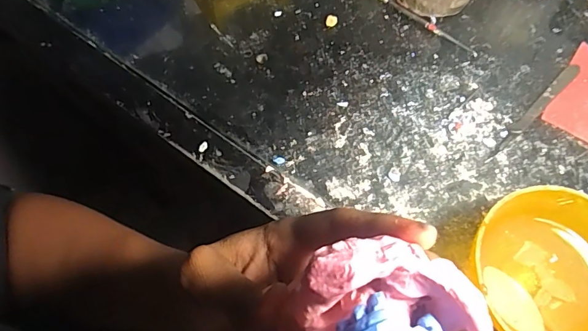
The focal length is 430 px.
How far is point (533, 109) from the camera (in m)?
0.39
